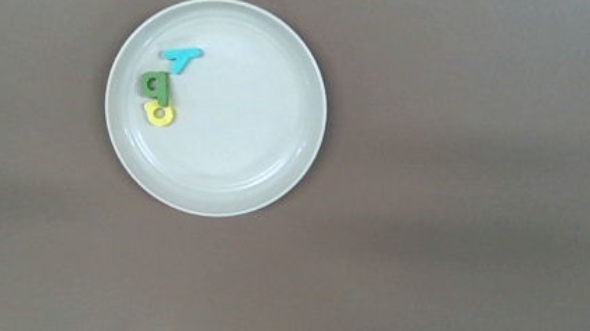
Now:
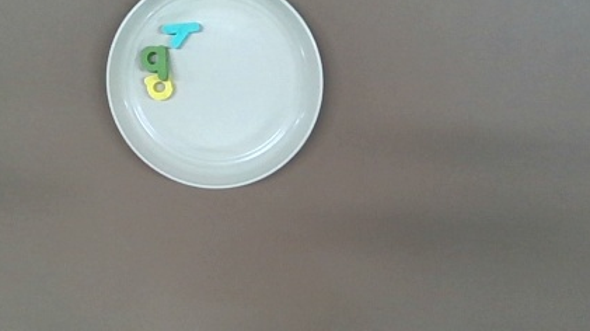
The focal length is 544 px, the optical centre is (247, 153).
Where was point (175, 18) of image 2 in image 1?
[176, 44]
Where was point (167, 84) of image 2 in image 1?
[167, 110]
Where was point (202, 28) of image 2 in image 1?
[203, 53]
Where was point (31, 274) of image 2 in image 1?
[30, 301]
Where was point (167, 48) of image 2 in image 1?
[167, 73]
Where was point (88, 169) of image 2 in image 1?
[88, 195]
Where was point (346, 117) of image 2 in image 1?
[351, 142]
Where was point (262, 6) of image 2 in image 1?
[264, 31]
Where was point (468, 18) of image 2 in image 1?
[476, 42]
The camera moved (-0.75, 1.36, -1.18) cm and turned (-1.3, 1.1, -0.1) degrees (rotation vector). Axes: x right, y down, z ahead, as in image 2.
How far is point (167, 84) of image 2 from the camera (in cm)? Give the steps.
Same point in image 1: (167, 110)
Lens distortion: small
With the camera's turn undone = (167, 110) rotated by (1.3, -1.1, 0.1) degrees = (156, 97)
Shift in y = 97 − 84 = 13 px
Pixels from centre = 97 − 153 = -56 px
Depth = (focal length × move down − pixels from centre × move ahead) / shift = (544 × 1.36 − (-56) × (-1.18)) / 13 = (739.84 − 66.08) / 13 = 673.76 / 13 = 51.8 cm
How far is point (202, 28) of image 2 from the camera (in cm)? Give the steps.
Same point in image 1: (203, 53)
Lens distortion: small
With the camera's turn undone = (203, 53) rotated by (1.3, -1.1, 0.1) degrees = (192, 40)
Shift in y = 40 − 28 = 12 px
Pixels from centre = 40 − 153 = -113 px
Depth = (focal length × move down − pixels from centre × move ahead) / shift = (544 × 1.36 − (-113) × (-1.18)) / 12 = (739.84 − 133.34) / 12 = 606.5 / 12 = 50.5 cm
